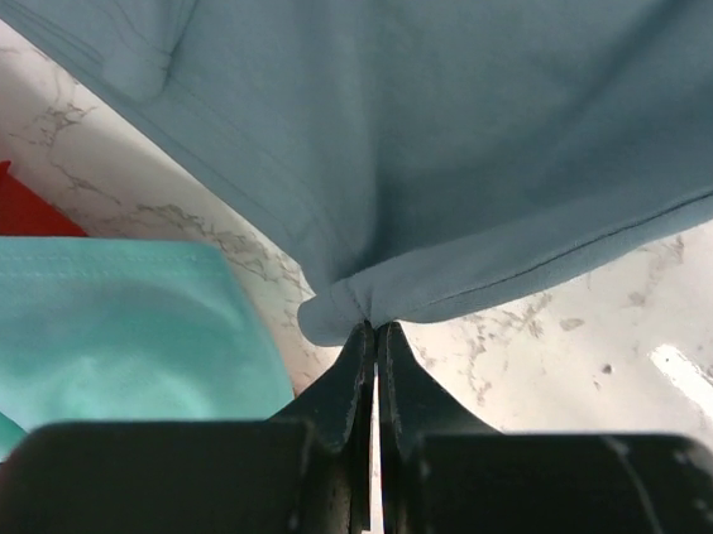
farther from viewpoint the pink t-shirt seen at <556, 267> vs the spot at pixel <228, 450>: pink t-shirt not found
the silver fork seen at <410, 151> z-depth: not found
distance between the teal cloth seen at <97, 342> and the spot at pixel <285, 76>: 12.5 centimetres
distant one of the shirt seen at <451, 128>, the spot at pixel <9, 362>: the shirt seen at <451, 128>
